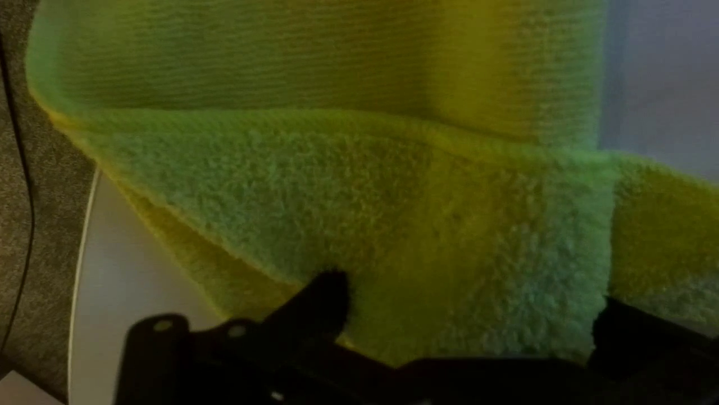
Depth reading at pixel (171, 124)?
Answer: 0.119 meters
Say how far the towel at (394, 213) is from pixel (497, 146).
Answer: 0.034 meters
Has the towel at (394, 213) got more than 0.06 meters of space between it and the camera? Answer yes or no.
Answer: yes
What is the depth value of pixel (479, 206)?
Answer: 0.106 meters
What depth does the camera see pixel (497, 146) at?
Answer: 0.104 meters
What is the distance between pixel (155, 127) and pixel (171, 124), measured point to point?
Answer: 0.005 meters
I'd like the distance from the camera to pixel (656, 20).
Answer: 0.100 meters
